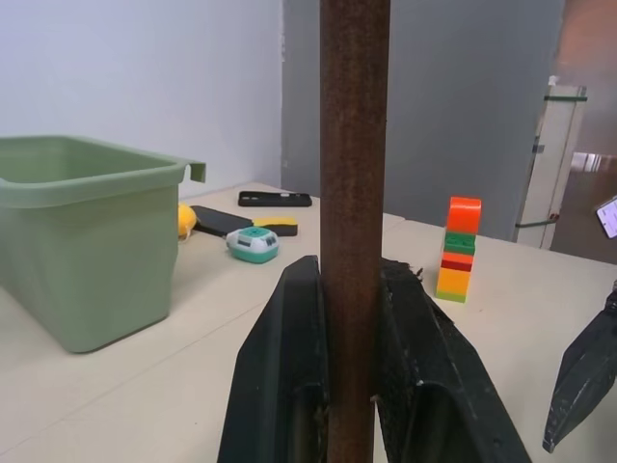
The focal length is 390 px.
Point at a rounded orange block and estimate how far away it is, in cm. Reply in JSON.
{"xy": [466, 209], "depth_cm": 39.2}
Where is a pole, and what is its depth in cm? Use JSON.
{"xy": [354, 24], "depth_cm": 6.4}
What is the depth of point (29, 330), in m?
0.331
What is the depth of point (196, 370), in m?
0.296
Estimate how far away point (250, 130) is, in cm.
86.5
